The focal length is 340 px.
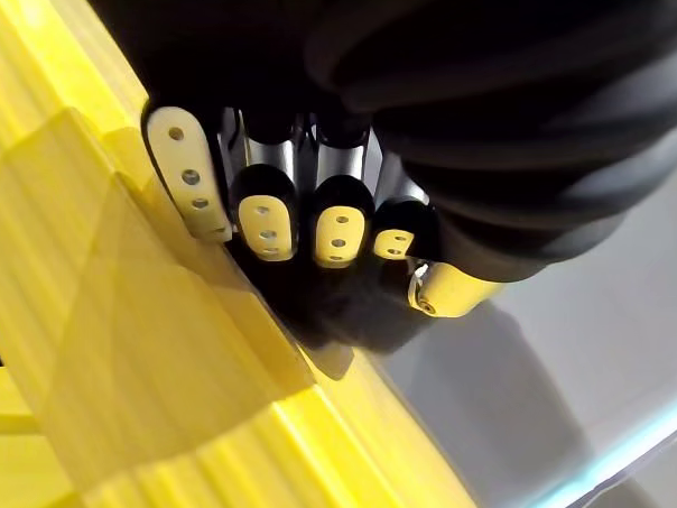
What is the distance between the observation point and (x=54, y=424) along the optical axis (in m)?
0.109

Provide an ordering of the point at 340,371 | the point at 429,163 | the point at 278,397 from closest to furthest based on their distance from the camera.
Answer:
the point at 429,163 < the point at 278,397 < the point at 340,371

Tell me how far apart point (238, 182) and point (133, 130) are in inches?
2.11

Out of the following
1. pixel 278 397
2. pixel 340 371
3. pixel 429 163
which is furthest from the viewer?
pixel 340 371

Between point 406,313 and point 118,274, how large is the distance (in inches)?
4.18

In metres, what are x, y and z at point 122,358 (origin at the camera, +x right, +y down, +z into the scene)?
(-0.066, 0.032, 0.104)

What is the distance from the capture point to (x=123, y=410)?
10.5 centimetres

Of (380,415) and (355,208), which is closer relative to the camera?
(355,208)

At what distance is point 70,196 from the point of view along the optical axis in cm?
10.8

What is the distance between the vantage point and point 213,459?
9.1cm

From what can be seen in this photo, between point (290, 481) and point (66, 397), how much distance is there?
0.267ft

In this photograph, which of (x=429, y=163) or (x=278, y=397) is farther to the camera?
(x=278, y=397)

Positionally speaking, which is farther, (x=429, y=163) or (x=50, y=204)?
(x=50, y=204)

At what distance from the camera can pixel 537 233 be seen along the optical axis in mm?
71

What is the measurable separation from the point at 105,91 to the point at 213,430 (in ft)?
0.378

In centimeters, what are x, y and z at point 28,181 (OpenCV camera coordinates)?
(-9.8, -2.3, 11.0)

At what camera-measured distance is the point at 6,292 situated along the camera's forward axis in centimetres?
11.1

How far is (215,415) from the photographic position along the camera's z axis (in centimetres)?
9.4

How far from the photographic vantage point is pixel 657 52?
4.6 cm

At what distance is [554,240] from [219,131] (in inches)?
3.10

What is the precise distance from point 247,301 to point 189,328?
0.017 meters

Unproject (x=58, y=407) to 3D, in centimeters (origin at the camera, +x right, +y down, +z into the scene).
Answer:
(-9.1, 5.0, 11.1)

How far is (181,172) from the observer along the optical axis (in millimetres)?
86
